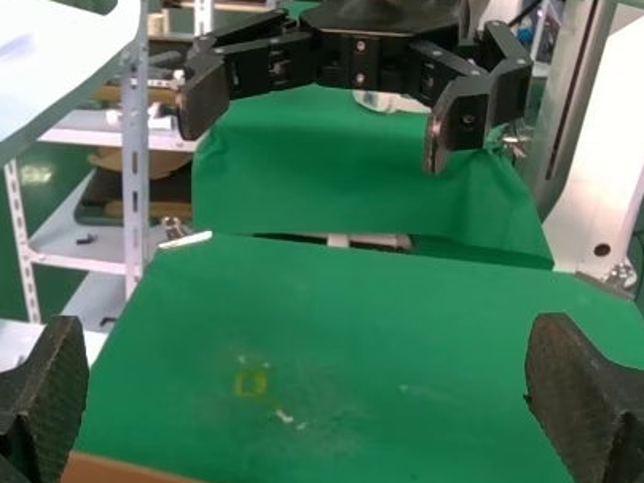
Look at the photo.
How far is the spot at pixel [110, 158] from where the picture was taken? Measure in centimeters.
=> 214.8 centimeters.
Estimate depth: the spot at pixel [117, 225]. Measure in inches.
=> 74.2 inches.
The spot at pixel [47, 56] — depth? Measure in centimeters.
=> 61.5 centimeters.
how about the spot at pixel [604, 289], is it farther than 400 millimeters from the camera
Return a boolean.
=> True
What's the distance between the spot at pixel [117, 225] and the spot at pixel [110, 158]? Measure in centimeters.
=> 35.5 centimeters.
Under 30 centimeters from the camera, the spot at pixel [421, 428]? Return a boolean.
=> False
